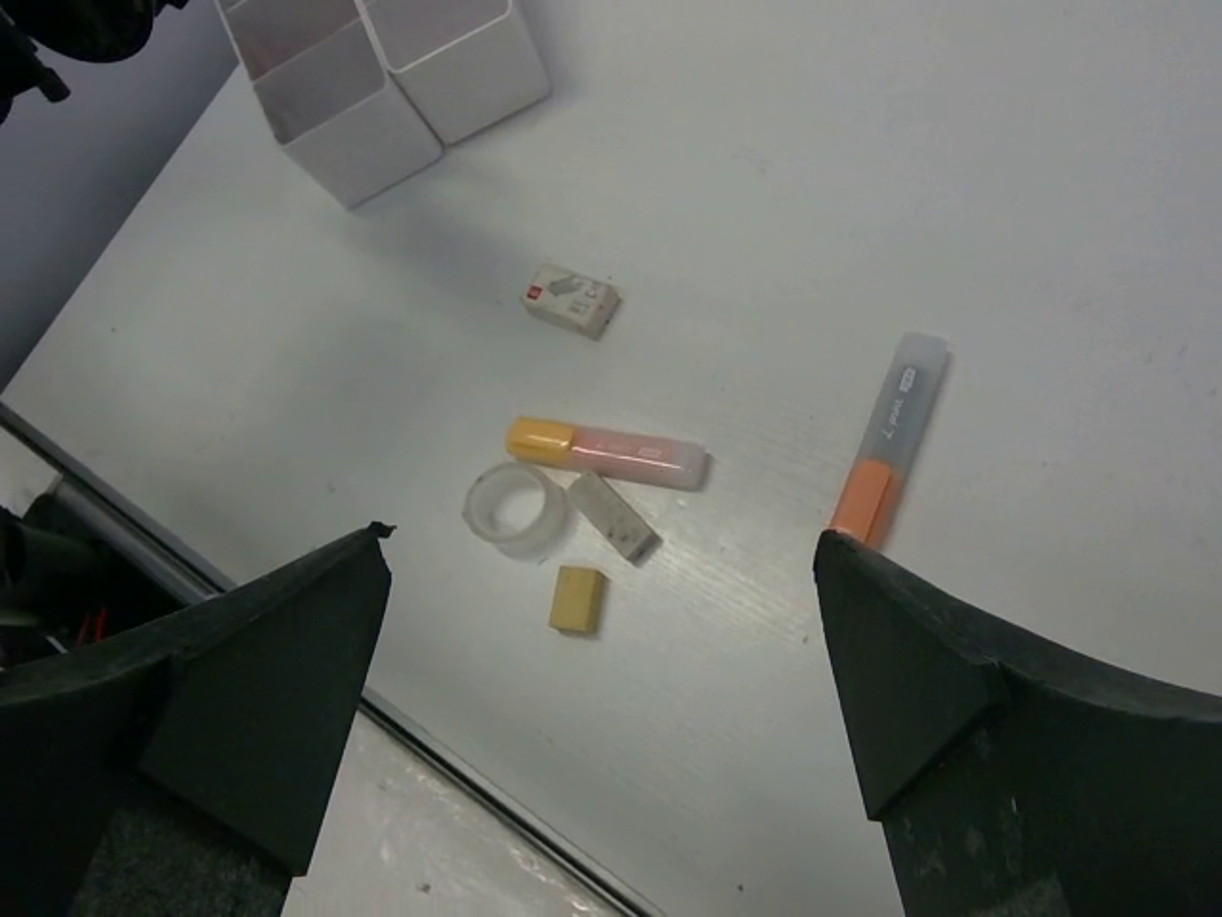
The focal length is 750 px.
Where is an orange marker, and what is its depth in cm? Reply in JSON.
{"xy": [867, 505], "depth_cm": 34.5}
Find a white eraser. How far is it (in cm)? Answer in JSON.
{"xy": [562, 297], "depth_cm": 44.9}
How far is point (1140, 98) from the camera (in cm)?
38.6
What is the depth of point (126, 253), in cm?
65.7
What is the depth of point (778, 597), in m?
0.360
